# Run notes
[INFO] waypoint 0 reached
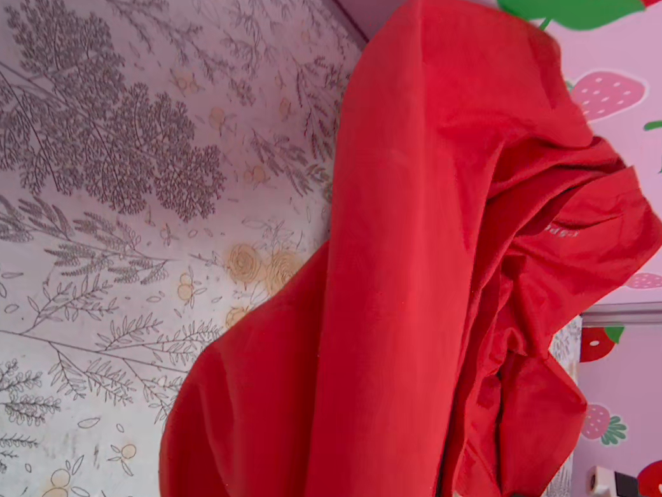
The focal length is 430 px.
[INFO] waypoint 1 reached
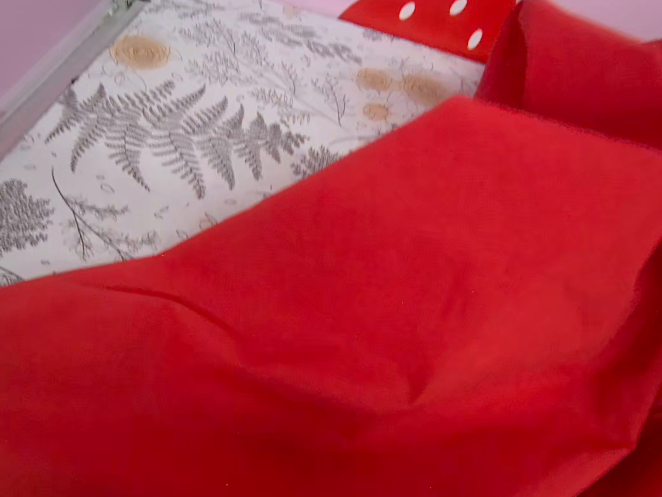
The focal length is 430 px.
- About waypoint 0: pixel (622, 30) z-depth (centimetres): 41
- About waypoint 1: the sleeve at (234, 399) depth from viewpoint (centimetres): 16
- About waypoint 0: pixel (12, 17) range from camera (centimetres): 23
